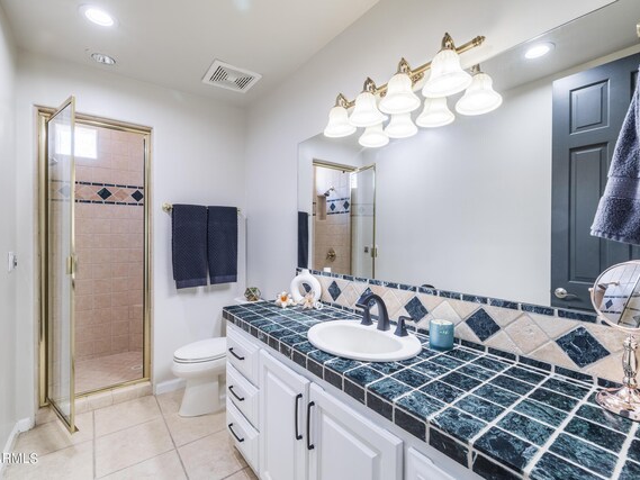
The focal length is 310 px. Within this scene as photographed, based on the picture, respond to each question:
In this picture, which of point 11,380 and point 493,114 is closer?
point 493,114

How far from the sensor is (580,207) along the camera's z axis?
97cm

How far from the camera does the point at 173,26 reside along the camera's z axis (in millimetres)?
1740

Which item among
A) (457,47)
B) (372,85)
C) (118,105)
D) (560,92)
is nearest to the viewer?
(560,92)

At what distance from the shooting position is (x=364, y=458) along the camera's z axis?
882 mm

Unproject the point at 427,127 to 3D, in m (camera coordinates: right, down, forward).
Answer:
(0.49, -0.51, 1.39)

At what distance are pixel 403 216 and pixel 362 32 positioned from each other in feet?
3.41

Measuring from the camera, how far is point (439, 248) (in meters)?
1.36

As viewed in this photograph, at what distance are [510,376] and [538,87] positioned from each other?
973mm

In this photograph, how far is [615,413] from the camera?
77 cm

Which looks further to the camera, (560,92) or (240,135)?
(240,135)

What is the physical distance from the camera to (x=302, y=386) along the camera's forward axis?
1.13 metres

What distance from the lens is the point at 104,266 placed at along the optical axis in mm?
3033

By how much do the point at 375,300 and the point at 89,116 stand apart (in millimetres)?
2370

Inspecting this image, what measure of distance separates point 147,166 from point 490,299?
251cm

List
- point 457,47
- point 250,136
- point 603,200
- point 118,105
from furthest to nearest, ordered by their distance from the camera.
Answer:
1. point 250,136
2. point 118,105
3. point 457,47
4. point 603,200

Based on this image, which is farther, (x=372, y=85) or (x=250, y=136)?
(x=250, y=136)

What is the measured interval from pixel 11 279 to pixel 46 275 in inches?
9.5

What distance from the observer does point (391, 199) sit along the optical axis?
1.57 meters

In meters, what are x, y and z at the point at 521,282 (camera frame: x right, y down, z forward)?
(0.71, 0.15, 1.09)

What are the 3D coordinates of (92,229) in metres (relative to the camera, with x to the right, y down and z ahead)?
(-2.21, -0.10, 2.98)

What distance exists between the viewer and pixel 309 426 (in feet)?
3.59

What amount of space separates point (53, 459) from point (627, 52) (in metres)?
3.08
